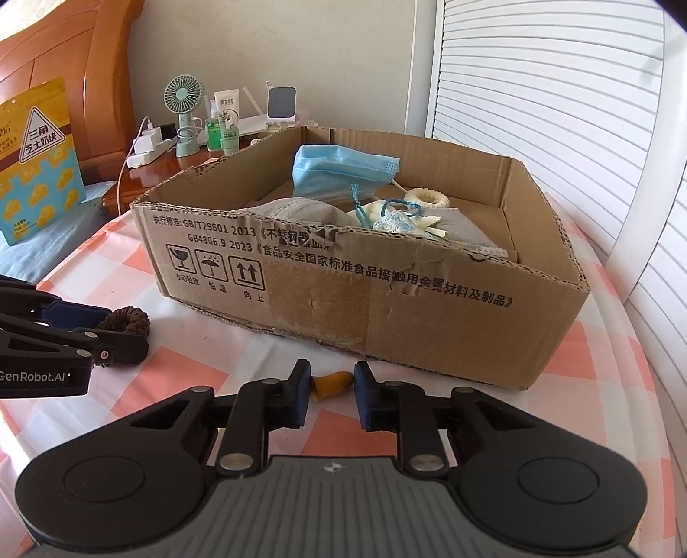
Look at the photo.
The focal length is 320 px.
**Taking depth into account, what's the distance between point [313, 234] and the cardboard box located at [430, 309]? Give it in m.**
approx. 0.06 m

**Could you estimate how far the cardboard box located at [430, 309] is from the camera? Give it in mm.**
approx. 140 mm

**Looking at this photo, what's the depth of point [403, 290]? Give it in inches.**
approx. 6 in

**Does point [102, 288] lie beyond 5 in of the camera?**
yes

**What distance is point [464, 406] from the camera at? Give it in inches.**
approx. 3 in

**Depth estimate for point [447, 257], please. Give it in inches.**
approx. 5 in

